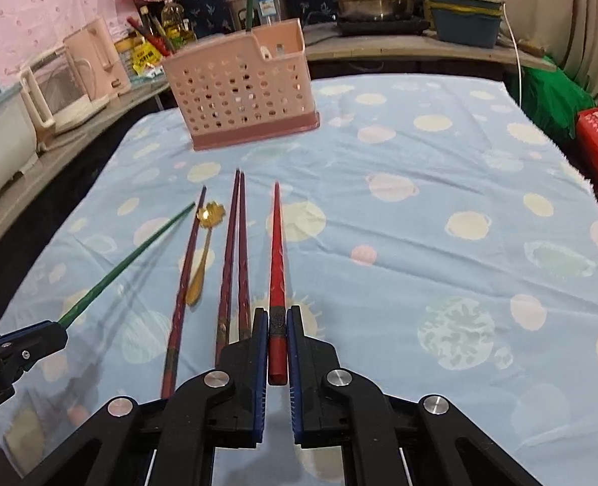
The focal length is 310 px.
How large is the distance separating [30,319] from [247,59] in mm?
396

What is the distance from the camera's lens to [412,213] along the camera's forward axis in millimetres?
250

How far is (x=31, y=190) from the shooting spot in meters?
0.37

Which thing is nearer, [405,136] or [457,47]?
[405,136]

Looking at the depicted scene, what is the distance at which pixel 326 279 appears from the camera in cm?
22.0

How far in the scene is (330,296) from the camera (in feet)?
0.69

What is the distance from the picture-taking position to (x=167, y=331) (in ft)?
0.69

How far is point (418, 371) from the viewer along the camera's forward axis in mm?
160

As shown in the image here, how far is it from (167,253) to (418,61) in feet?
2.63

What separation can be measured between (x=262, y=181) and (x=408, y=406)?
28.9 cm

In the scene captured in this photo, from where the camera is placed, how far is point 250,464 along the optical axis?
0.14 m

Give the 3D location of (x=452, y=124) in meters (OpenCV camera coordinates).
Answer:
(0.202, -0.152, 0.349)

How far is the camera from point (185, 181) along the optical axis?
36.5 centimetres

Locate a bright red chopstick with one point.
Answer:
(277, 246)

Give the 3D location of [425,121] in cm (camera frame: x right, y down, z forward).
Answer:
(16.8, -15.9, 36.5)

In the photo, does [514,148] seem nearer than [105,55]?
Yes

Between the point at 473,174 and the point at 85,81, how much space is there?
2.929 ft

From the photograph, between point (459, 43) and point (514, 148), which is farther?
point (459, 43)
